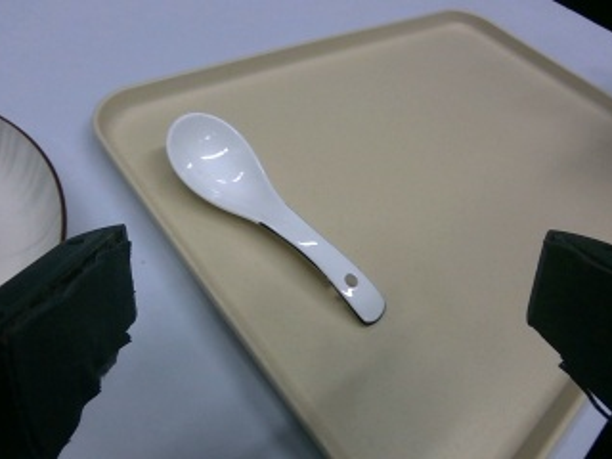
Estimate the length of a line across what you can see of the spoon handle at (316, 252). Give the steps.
True size ≈ 7.0 cm
Edge pixels: (276, 212), (381, 315)
Apparent size = sqrt((381 - 276)^2 + (315 - 212)^2) = 147 px
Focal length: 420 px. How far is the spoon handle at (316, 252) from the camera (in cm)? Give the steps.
Distance = focal length * true size / apparent size = 420 * 7.0 / 147 = 20.0 cm
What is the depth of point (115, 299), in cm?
8.0
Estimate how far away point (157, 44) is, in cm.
28.9
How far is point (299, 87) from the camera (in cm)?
28.6
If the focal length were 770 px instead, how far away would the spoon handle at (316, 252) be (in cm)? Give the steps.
Distance = focal length * true size / apparent size = 770 * 7.0 / 147 = 36.7 cm
